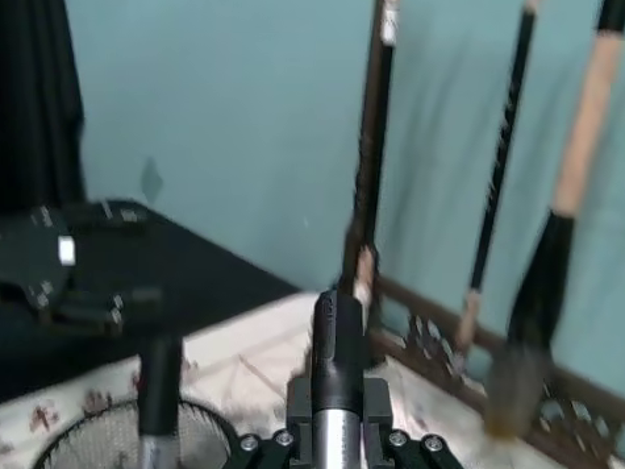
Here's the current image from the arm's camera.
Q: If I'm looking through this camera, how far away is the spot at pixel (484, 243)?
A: 0.298 m
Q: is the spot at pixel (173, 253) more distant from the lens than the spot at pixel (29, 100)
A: nope
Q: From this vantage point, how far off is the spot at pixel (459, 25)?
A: 0.409 m
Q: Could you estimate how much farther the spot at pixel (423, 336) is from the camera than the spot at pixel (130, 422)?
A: 0.095 m
